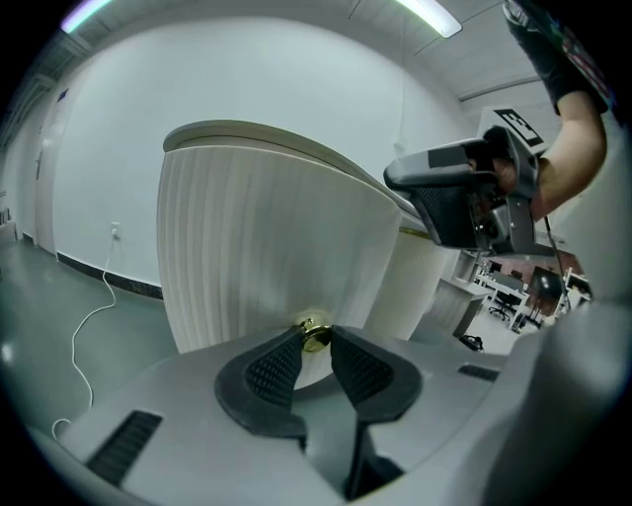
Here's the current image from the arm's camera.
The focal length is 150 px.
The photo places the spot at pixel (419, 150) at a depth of thirty-five inches.
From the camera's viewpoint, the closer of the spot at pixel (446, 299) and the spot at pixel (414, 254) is the spot at pixel (414, 254).
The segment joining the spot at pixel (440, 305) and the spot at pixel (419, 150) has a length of fifty-nine inches.
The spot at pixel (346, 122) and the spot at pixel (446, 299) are seventy-one inches apart.
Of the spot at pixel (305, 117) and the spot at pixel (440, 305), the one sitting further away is the spot at pixel (440, 305).
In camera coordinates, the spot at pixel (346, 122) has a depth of twenty-nine inches.
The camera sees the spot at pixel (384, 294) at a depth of twenty-eight inches.
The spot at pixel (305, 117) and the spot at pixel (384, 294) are forty-two inches apart.
